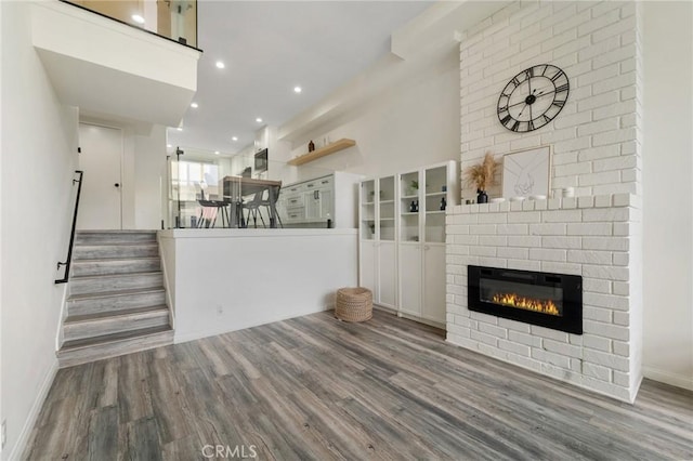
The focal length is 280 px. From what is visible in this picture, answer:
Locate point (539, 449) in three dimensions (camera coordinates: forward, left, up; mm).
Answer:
(1616, -1106, -1255)

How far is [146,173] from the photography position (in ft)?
19.8

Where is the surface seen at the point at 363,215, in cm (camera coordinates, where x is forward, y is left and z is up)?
(473, -28, 25)

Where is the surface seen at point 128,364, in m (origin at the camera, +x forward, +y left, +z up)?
(2.67, 2.07, -1.27)

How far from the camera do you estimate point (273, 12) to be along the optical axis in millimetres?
3432

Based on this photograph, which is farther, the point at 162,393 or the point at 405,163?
the point at 405,163

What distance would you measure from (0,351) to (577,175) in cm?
408

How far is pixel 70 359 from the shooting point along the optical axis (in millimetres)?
2650

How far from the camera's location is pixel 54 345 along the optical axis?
257 centimetres

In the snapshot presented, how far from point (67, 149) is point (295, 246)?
2.90 metres

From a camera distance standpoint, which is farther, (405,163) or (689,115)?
(405,163)

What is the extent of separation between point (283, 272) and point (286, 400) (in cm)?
207

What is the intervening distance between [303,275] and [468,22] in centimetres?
377

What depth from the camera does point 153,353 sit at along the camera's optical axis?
114 inches

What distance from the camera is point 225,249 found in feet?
11.5

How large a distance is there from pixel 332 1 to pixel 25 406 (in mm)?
4422

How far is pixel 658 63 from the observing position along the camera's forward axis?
7.61ft

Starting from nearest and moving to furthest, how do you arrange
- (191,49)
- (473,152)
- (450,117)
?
(191,49), (473,152), (450,117)

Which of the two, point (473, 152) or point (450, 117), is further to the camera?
point (450, 117)

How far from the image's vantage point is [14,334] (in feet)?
5.32

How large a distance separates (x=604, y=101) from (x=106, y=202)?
767 centimetres

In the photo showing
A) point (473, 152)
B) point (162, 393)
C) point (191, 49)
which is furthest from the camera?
point (473, 152)

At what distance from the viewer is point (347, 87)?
506 cm
